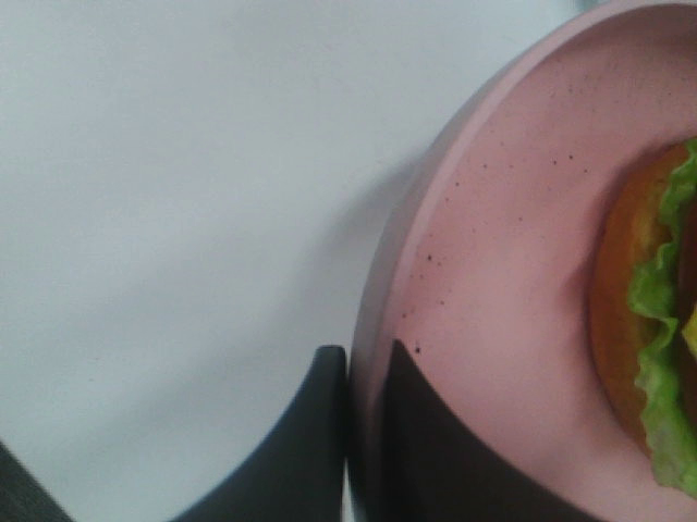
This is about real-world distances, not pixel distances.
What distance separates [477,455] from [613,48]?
0.392 ft

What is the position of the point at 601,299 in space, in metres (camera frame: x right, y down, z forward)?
(0.072, 0.017, 0.156)

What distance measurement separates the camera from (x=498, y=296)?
0.481 feet

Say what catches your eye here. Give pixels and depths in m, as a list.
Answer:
- burger (643,306): 0.141 m

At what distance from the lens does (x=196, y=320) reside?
23.5 cm

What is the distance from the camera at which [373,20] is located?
0.264m

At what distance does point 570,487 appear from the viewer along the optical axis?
15.8 centimetres

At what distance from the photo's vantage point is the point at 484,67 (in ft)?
0.967

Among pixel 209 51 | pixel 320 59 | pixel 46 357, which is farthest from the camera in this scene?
pixel 320 59

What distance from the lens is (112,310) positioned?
0.220 metres

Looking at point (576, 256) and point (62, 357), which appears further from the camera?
point (62, 357)

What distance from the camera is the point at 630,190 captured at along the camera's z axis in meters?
0.155

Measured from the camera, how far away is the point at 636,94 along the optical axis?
155mm

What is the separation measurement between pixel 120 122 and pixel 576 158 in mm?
168

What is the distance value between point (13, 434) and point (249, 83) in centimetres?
16.7

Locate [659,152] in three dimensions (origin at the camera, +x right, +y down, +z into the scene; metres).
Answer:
(0.091, -0.026, 0.162)

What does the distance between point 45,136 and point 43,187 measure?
0.019 m

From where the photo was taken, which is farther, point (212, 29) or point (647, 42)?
point (212, 29)
